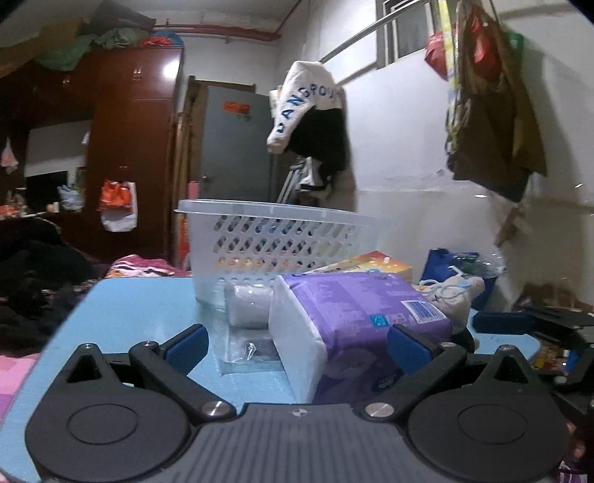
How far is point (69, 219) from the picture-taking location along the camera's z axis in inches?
73.10

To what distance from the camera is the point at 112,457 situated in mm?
37

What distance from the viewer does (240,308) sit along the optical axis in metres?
0.270

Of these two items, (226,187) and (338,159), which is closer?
(338,159)

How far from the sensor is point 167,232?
232.0 cm

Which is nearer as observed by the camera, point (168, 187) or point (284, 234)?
point (284, 234)

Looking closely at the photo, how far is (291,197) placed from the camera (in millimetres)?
2041

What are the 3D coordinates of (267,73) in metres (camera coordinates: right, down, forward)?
(-0.346, -2.239, 2.680)

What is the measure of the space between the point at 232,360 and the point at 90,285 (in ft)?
3.918

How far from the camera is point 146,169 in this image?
205.4 cm

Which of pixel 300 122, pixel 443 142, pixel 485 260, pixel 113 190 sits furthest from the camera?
pixel 113 190

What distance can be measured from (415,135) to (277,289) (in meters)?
1.103

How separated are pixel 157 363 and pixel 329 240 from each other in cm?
29.9

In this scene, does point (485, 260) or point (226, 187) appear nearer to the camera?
point (485, 260)

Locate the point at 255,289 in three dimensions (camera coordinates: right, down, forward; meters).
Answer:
(-0.042, 0.026, 0.275)

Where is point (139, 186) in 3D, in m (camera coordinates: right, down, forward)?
(-1.373, -0.672, 2.066)

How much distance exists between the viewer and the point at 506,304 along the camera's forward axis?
2.194 ft

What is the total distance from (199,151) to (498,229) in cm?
261.1

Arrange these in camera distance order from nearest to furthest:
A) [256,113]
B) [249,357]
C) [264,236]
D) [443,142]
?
[249,357]
[264,236]
[443,142]
[256,113]

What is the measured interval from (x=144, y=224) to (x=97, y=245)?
51.2 cm

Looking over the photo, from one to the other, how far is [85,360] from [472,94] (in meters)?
0.856

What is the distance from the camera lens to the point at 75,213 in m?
1.872

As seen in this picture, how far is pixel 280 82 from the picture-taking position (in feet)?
8.247
